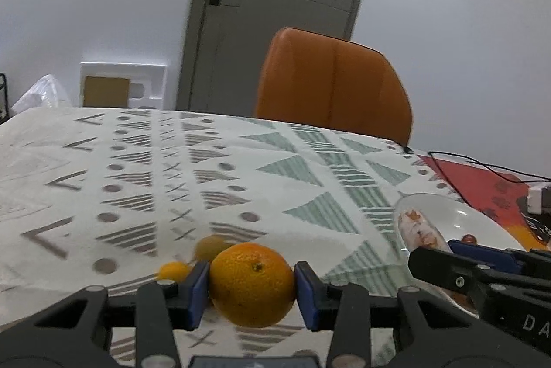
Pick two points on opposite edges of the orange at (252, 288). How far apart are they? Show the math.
Physical size ~ 3.7 cm
Endpoints: (252, 243), (252, 327)
Apparent size = 327 - 243 = 84 px
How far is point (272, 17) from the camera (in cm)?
150.9
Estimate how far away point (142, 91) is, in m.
1.55
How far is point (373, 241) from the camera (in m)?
0.31
